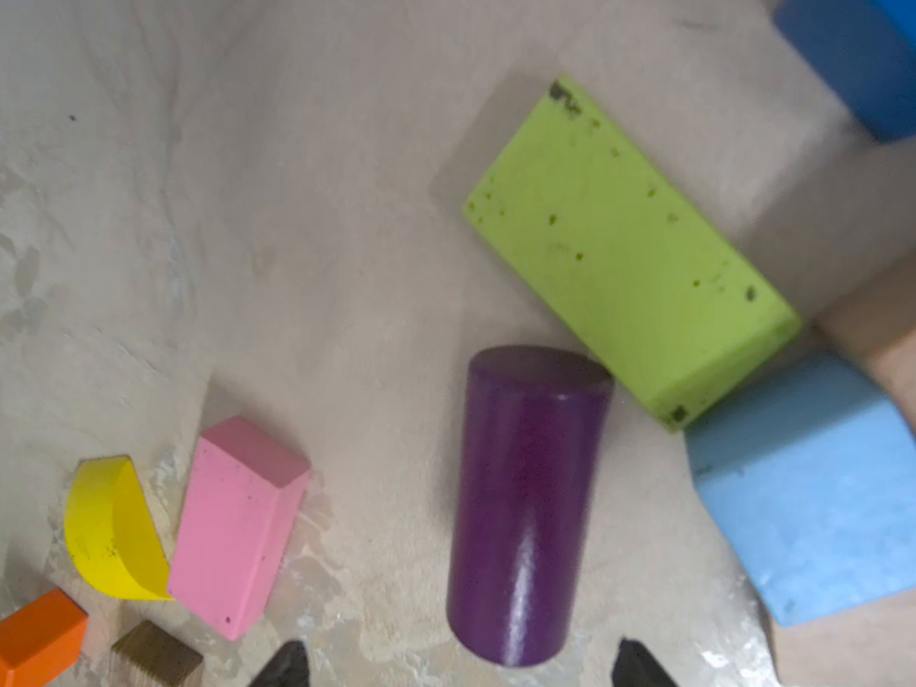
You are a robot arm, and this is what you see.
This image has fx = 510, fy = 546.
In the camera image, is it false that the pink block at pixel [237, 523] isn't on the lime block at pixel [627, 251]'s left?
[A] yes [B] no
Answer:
A
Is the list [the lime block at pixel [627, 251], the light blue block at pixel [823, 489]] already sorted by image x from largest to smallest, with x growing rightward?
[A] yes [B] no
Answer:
B
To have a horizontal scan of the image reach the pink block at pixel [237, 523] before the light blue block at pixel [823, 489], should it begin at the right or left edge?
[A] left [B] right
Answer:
A
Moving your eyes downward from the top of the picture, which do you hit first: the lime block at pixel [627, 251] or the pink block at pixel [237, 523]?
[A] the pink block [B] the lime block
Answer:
B
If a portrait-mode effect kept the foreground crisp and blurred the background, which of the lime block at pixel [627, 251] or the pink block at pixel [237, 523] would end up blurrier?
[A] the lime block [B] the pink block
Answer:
B
